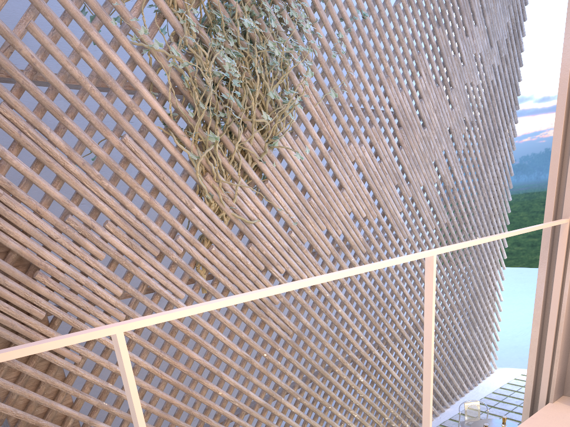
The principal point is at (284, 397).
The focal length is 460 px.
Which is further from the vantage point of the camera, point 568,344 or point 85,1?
point 85,1

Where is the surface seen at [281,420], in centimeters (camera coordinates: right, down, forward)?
(-2, 14, 282)

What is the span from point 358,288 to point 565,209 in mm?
1960

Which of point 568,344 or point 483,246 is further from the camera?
point 483,246

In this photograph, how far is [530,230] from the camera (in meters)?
0.99

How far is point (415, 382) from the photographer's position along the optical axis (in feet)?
13.2

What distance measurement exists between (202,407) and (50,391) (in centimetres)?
220

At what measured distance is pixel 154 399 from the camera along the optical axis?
84.2 inches

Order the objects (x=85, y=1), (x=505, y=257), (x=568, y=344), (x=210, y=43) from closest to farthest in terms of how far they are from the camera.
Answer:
(x=568, y=344) < (x=85, y=1) < (x=210, y=43) < (x=505, y=257)

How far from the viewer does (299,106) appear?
228 cm

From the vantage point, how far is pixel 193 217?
79.7 inches

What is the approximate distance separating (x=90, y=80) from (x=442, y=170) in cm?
270

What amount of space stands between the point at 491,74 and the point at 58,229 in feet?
12.6

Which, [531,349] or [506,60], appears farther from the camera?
[506,60]

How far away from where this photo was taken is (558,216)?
1.15 metres

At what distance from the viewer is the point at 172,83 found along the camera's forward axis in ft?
6.22

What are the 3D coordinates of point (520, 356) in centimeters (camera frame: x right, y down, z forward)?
(290, -51, 564)

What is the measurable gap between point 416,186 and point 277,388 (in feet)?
6.10

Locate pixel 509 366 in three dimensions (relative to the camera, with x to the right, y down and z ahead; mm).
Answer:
(2625, -360, 5353)

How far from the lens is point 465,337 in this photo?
465 cm

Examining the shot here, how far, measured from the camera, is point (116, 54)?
166cm

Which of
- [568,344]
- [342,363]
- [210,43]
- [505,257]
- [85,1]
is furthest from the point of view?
[505,257]

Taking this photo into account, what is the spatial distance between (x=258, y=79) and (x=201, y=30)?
0.29m
